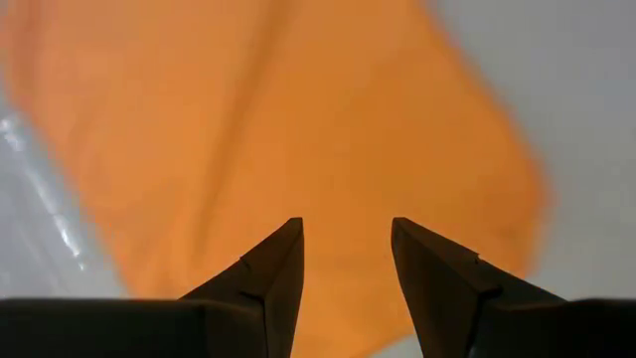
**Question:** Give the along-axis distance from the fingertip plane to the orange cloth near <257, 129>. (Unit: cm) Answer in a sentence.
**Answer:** Projected onto the approach axis, the distance from the fingertips to the orange cloth near <257, 129> comes to 11.7 cm.

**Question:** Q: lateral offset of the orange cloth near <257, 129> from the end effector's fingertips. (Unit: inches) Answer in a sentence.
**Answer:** Relative to the jaws, the side-to-side position of the orange cloth near <257, 129> is 2.1 in to the left.

